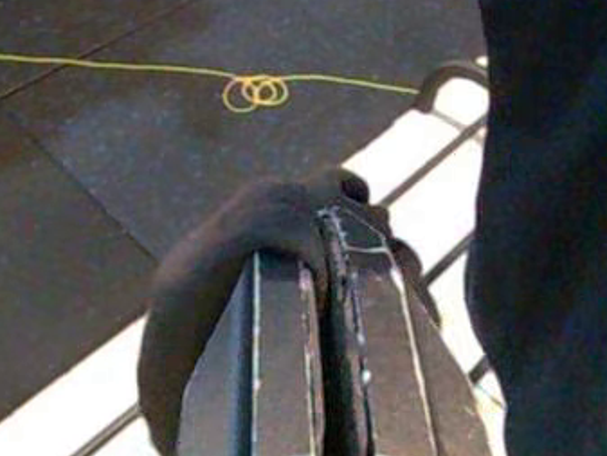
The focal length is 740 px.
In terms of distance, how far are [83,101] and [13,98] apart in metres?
0.111

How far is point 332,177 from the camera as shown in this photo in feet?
0.368

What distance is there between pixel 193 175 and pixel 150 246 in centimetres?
13.3

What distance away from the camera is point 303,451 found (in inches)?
2.55

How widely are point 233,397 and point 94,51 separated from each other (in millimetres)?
1215

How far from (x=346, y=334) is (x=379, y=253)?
13 mm

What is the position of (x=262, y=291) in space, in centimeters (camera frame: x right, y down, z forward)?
(-0.5, 0.7, 8.2)

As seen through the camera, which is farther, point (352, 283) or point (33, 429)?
point (33, 429)

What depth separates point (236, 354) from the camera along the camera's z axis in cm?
7.5

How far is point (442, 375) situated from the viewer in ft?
0.249

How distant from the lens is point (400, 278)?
0.086 metres

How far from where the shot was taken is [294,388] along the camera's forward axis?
0.070m

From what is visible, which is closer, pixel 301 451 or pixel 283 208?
pixel 301 451

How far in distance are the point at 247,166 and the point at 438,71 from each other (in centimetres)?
33.0

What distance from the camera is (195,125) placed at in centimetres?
111.9

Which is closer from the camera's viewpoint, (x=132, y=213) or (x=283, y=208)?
(x=283, y=208)

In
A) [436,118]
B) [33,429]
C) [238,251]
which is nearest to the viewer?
[238,251]

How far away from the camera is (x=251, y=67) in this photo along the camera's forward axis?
1203 mm

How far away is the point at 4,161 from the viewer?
1044 millimetres

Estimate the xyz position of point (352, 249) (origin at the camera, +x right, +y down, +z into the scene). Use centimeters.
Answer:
(0.6, 0.2, 8.7)

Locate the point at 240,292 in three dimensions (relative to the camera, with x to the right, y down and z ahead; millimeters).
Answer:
(-7, 7, 84)

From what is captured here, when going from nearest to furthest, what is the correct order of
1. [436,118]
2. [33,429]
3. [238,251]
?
1. [238,251]
2. [33,429]
3. [436,118]

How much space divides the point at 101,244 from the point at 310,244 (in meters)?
0.937
